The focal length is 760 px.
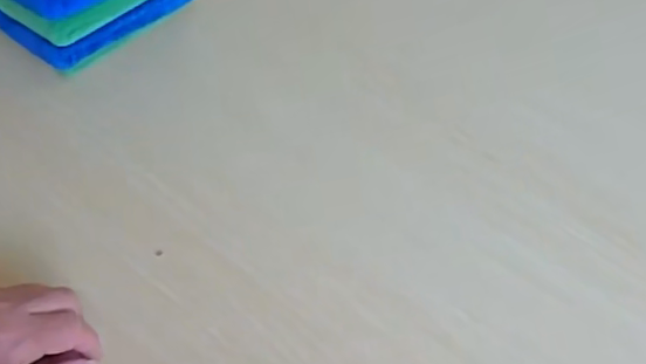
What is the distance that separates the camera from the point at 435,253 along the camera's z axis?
572 mm

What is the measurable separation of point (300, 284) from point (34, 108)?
275 mm

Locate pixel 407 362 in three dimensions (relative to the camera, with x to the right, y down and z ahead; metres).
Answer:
(0.054, 0.118, 0.502)

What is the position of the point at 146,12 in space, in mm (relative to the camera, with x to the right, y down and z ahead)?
(-151, -145, 640)

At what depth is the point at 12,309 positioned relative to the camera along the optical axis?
40.6 cm

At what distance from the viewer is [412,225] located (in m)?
0.585

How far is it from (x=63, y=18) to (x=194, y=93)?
0.132 meters

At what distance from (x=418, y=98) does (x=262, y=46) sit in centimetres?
14.3

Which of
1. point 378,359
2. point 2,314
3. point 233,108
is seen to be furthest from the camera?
point 233,108

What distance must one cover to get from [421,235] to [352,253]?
0.057 metres

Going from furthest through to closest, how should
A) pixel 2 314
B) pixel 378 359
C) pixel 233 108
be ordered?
pixel 233 108, pixel 378 359, pixel 2 314

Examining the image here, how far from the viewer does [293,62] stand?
2.211 feet

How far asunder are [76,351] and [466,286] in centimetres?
27.7

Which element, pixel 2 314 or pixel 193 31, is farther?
pixel 193 31

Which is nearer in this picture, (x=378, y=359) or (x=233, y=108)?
(x=378, y=359)

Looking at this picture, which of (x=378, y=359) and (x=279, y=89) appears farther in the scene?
(x=279, y=89)

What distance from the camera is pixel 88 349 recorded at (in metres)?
0.431

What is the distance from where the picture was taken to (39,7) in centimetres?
54.4

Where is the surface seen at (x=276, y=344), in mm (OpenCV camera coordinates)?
(-31, 107, 493)

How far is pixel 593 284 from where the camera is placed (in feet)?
1.942

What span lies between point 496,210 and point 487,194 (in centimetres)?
1.6

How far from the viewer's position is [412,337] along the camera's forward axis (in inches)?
20.35

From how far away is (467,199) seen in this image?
62.3cm
